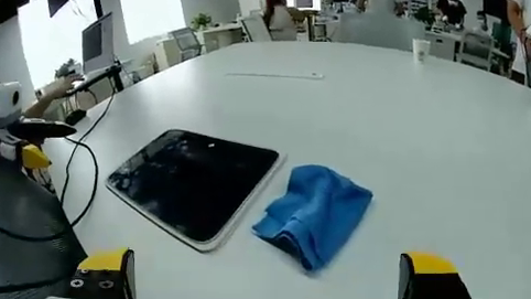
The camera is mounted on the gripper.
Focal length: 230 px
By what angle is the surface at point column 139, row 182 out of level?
approx. 1 degree
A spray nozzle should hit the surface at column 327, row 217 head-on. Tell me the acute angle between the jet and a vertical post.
approx. 40 degrees
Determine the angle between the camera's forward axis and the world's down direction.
approx. 56 degrees
